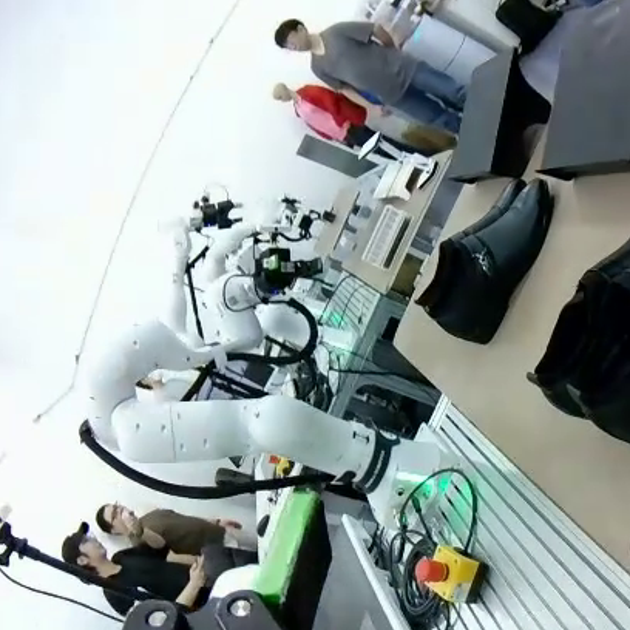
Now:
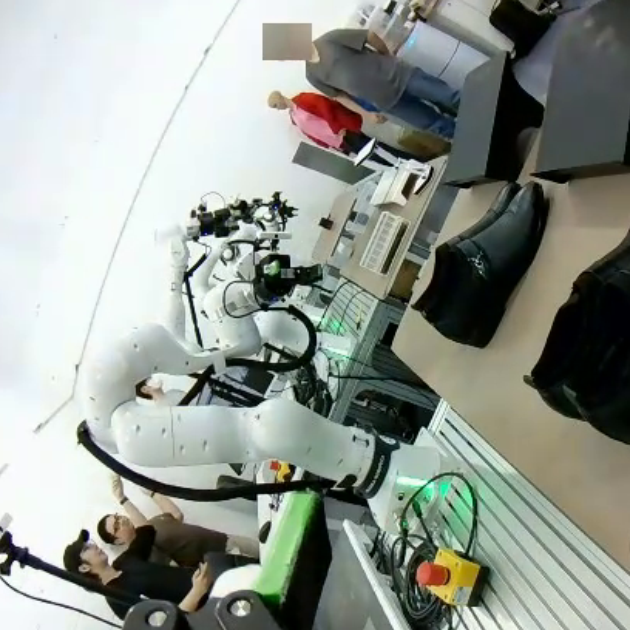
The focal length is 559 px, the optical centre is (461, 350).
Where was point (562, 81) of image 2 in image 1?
[570, 78]
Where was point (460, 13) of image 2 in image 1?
[467, 7]
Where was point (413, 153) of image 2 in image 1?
[417, 147]
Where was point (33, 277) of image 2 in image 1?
[34, 266]
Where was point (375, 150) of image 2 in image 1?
[380, 144]
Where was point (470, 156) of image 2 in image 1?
[475, 152]
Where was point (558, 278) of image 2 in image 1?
[562, 276]
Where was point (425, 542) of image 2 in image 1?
[424, 538]
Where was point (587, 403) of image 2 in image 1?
[590, 402]
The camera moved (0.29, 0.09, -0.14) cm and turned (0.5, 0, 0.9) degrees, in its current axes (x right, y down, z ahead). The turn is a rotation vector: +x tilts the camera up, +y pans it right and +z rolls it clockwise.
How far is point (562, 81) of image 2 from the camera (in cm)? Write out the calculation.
In image 1: (570, 78)
Lens distortion: too large to triangulate
Depth by eye ≈ 71.0 cm
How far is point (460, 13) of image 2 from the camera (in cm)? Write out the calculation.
In image 1: (467, 7)
Lens distortion: too large to triangulate
Depth by eye ≈ 291.8 cm
